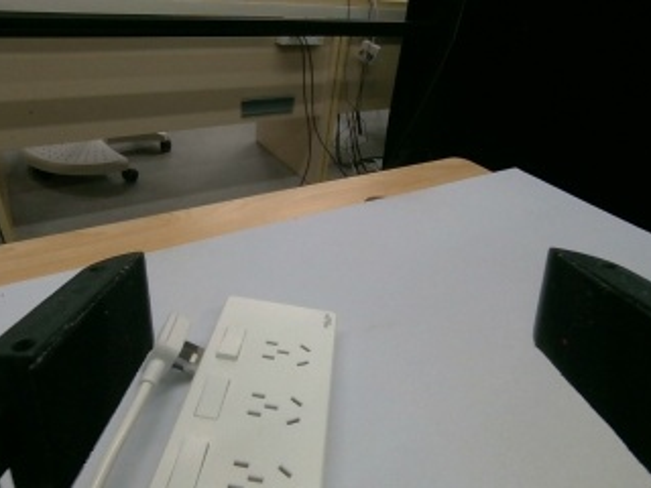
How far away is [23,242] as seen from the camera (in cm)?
42.3

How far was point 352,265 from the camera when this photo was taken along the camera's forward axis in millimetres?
432

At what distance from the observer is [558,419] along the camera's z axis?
314mm

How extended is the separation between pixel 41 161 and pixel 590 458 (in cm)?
189.3

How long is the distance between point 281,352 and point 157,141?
1992mm

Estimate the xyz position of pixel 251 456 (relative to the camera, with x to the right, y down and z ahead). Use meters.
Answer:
(-0.040, 0.114, 0.234)

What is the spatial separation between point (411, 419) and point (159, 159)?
6.369 feet

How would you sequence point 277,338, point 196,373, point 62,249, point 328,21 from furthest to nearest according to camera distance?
1. point 328,21
2. point 62,249
3. point 277,338
4. point 196,373

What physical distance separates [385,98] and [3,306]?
1.716 metres

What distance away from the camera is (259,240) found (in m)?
0.446

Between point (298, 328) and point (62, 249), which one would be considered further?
point (62, 249)

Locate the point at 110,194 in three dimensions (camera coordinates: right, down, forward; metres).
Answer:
(-0.847, -0.197, 1.683)

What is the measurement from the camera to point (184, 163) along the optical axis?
6.517 ft

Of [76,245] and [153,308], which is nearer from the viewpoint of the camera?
[153,308]

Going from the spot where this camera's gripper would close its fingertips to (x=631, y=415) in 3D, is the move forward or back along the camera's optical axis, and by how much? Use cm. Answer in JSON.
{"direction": "back", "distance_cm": 3.5}

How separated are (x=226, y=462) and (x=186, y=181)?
1745mm

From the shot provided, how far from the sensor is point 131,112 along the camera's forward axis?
4.322 feet

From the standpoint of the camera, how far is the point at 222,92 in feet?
4.730

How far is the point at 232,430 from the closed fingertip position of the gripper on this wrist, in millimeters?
172

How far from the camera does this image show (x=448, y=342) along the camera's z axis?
1.189ft

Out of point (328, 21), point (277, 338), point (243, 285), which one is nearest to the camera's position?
point (277, 338)

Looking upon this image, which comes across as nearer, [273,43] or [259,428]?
[259,428]

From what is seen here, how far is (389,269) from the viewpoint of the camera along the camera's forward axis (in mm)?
434

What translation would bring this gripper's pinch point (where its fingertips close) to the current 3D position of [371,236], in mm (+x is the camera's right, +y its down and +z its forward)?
(46, -15, 364)

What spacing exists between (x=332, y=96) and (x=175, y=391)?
5.099ft

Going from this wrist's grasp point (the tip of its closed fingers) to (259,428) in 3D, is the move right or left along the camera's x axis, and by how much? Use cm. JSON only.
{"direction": "left", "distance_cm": 4.0}

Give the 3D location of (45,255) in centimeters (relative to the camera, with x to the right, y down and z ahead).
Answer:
(-27.4, 1.1, 41.3)
